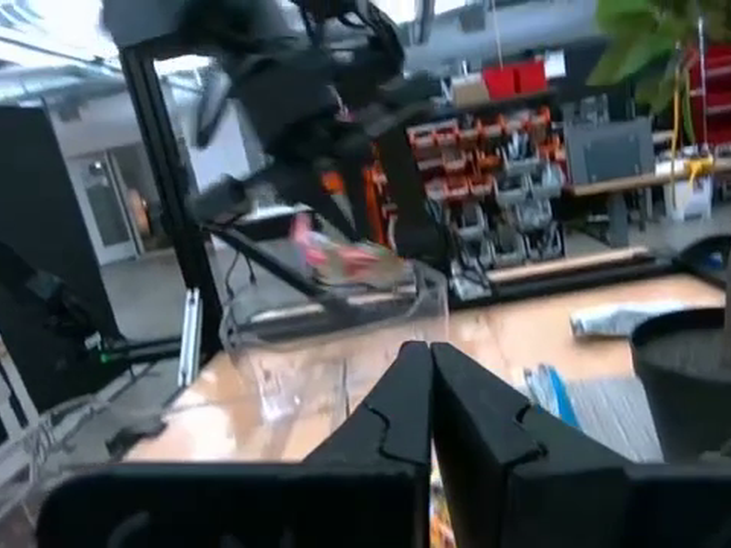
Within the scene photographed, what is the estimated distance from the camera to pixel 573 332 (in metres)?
0.602

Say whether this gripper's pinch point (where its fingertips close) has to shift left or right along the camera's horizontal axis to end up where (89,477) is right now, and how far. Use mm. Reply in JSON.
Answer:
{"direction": "left", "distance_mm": 34}

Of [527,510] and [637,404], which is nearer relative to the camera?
[527,510]

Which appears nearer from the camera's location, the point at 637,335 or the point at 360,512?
the point at 360,512

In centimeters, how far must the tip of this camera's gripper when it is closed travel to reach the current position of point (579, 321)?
54.0

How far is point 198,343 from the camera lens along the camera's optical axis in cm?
73.6

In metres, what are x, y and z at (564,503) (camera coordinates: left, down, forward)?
(-0.019, 0.021, 0.045)

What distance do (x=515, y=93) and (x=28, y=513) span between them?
2.807m

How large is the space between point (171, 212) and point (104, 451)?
1.231 feet

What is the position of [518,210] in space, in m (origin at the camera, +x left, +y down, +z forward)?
(-0.861, -0.355, 2.735)

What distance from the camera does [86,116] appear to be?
3711 mm

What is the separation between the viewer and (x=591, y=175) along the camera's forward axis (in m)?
2.409

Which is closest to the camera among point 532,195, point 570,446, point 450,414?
point 570,446

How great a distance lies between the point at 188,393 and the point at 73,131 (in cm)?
384.8

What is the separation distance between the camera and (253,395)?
23.28 inches

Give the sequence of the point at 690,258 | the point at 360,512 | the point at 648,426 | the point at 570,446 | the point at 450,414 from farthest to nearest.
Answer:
the point at 690,258 → the point at 648,426 → the point at 450,414 → the point at 570,446 → the point at 360,512

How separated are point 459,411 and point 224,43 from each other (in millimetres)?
275

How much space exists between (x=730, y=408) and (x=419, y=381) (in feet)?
1.033

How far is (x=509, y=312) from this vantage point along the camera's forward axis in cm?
71.2

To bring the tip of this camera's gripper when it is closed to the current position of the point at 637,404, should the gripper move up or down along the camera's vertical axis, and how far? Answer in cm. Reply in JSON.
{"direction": "down", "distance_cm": 9.9}

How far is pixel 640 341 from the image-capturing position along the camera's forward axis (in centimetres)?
35.5

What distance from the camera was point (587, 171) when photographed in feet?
7.913

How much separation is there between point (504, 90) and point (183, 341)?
2512mm

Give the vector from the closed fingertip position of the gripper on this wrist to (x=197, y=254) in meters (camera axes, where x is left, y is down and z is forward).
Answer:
(0.279, -0.049, 0.675)

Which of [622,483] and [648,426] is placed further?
[648,426]

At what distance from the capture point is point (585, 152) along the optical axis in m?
2.415

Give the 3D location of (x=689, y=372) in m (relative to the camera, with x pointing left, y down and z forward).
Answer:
(-0.207, 0.063, 0.305)
